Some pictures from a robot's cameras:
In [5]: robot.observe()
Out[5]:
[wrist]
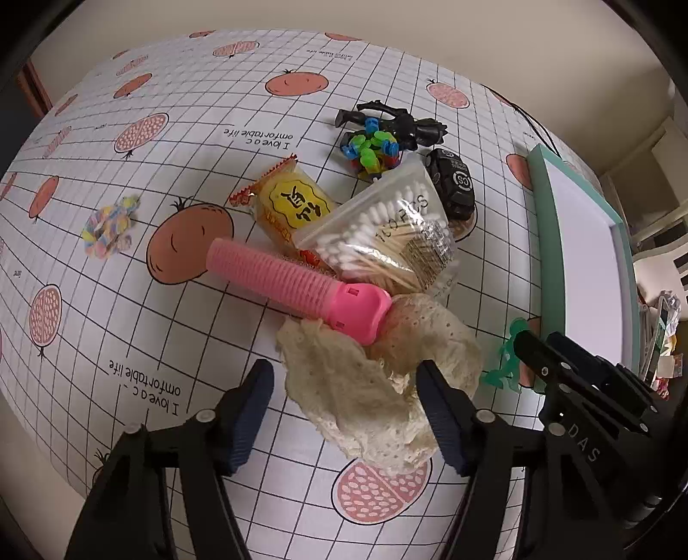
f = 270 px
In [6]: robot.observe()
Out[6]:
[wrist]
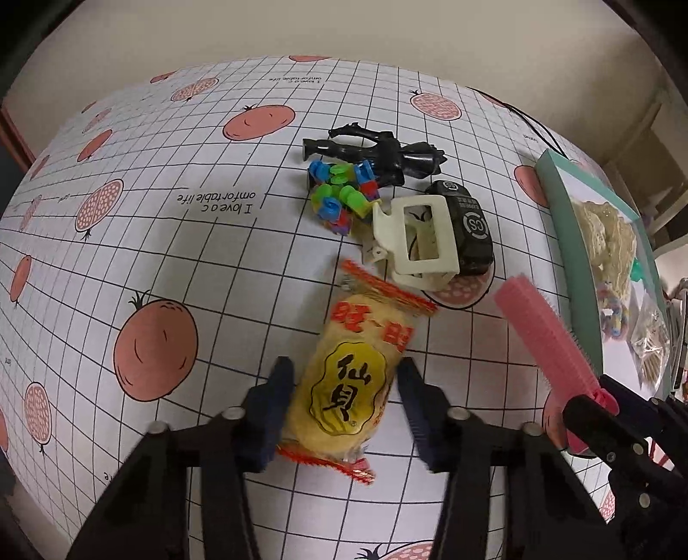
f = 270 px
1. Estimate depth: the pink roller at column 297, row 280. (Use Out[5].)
12.4 centimeters
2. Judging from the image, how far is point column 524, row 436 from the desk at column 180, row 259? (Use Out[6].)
19.8 centimeters
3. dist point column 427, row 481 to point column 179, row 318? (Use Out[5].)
20.0 centimeters
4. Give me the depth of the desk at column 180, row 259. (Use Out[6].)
14.9 centimeters
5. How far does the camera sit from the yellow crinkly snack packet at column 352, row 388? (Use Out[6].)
10.4 centimeters
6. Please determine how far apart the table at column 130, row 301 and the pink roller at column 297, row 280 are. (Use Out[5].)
13.2 centimeters
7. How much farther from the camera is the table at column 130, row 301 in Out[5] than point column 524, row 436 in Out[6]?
8.3 centimeters
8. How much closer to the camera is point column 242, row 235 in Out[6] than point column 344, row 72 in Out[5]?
8.1 centimeters
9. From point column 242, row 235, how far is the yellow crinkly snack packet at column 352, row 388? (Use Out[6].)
11.5 centimeters
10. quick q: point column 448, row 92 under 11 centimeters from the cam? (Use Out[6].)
No
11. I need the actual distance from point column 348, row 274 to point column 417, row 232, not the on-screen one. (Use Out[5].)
4.4 centimeters
